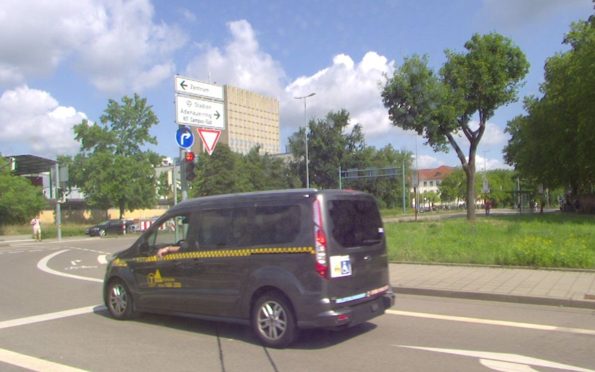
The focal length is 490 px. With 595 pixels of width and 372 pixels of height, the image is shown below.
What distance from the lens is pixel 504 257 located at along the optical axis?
11.1 meters

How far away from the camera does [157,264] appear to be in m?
6.89

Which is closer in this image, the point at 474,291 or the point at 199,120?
the point at 474,291

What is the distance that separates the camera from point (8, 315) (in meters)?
7.94

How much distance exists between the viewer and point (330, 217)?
5548 mm

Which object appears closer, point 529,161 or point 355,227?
point 355,227

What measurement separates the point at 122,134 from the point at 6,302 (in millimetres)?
54924

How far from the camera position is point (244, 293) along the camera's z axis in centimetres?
587

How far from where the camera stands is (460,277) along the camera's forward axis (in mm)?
10000

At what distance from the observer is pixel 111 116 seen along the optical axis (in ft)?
201

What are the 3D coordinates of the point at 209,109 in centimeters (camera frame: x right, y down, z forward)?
(-259, -217, 1489)

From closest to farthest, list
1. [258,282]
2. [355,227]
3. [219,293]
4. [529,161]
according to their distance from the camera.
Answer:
1. [258,282]
2. [219,293]
3. [355,227]
4. [529,161]

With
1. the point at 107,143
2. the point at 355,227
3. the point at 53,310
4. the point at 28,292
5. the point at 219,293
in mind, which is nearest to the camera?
the point at 219,293

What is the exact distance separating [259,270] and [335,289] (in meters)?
0.98

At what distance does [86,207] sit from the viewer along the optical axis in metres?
65.8

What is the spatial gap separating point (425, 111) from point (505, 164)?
4339 cm

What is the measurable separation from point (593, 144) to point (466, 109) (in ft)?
62.2

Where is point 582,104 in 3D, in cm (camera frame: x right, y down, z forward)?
(1967, -544, 3255)

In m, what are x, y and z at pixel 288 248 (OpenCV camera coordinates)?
(-0.10, 0.68, 5.48)

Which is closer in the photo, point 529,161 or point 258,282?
point 258,282

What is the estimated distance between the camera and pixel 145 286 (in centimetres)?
709

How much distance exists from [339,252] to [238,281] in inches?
54.3

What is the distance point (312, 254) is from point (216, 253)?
147 centimetres
